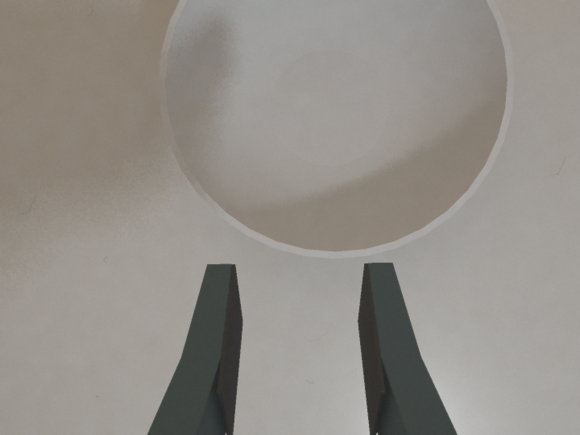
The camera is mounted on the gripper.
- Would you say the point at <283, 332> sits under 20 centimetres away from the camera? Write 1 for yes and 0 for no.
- 0
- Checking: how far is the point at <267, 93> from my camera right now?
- around 27.5 centimetres
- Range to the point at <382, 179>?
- around 26.7 centimetres
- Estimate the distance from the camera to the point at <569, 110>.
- around 27.5 centimetres
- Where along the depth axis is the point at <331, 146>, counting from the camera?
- around 27.4 centimetres
